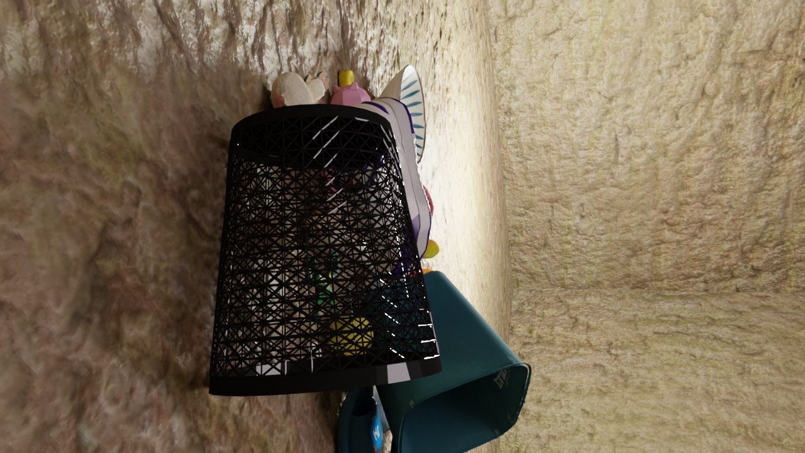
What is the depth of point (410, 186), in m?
0.687
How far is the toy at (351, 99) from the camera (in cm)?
82.5
